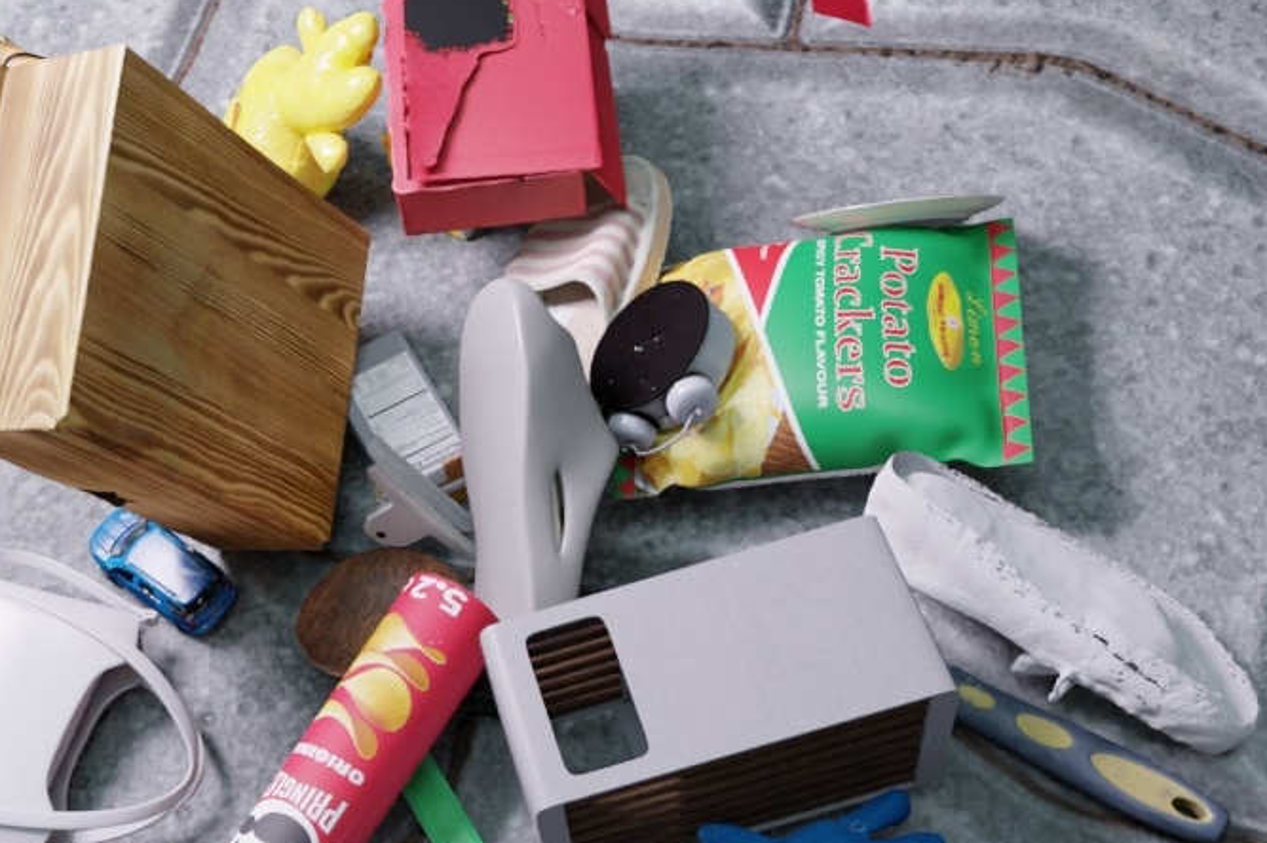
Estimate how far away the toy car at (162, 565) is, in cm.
118.3
